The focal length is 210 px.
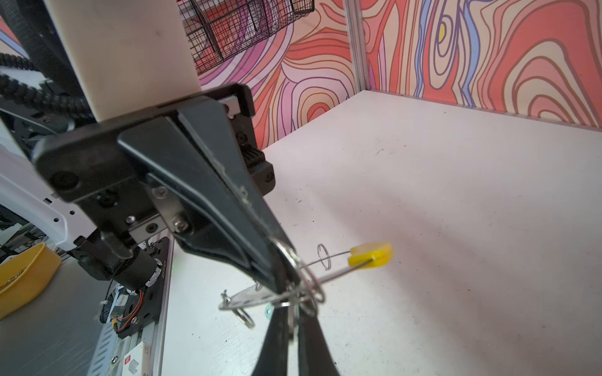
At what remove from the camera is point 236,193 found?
72 mm

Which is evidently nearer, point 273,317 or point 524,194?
point 273,317

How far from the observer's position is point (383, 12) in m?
0.58

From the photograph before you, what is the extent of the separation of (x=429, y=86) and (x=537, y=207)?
401 millimetres

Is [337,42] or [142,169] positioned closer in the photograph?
[142,169]

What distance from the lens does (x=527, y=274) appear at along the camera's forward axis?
0.22 m

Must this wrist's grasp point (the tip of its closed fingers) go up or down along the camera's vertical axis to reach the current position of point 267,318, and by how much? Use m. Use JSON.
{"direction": "down", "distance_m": 0.118}

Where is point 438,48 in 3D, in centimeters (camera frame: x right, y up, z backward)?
(35.2, 30.5, -49.1)

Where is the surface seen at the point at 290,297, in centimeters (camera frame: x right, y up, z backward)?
(0.1, -3.4, -6.9)

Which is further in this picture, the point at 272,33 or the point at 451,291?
the point at 272,33

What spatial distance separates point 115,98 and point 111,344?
1.444ft

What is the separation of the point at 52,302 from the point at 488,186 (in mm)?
907

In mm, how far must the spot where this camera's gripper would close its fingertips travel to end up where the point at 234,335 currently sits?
251

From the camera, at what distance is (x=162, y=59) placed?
0.09 metres

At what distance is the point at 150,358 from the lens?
30.7 cm

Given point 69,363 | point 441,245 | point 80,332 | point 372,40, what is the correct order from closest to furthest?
point 441,245 < point 69,363 < point 80,332 < point 372,40

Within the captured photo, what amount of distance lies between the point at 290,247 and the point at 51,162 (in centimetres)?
8.9

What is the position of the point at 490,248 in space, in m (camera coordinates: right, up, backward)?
(0.242, -0.069, -0.251)

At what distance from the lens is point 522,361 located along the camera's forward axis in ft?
0.60

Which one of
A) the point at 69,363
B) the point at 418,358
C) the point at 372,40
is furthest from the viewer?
the point at 372,40

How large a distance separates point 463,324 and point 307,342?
0.24 metres

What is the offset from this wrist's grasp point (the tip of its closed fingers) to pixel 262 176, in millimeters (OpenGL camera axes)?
(-17, 57, -48)

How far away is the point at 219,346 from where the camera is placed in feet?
0.94

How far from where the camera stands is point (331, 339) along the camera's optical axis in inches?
9.63

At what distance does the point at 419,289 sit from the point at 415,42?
566mm

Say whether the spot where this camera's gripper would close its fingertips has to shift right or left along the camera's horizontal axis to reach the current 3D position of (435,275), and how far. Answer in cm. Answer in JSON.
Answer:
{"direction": "right", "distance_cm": 17.7}

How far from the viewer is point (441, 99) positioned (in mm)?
538
